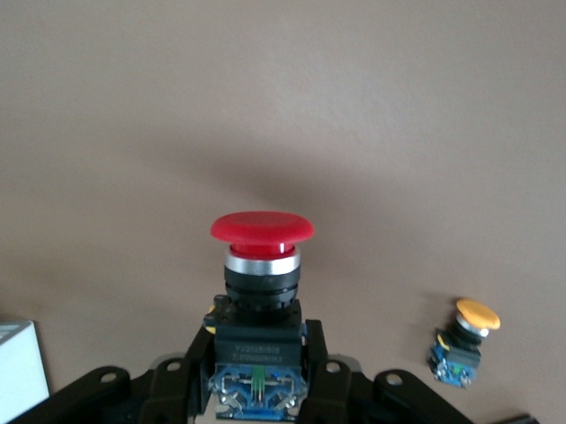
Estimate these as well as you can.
Query: Estimate the camera's range to the round red mushroom cap at pixel (261, 227). [cm]
Result: That's 13.0cm.
Query: At which pixel can you see a yellow-orange cap, and how far away, in cm?
Result: (479, 313), 31.9cm
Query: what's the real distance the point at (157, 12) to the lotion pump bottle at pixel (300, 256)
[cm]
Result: I can't answer that: there isn't a lotion pump bottle in the photo.
Query: Which is further into the scene, the point at (471, 128) or the point at (97, 242)?
Result: My answer is the point at (97, 242).
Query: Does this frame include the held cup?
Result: No.
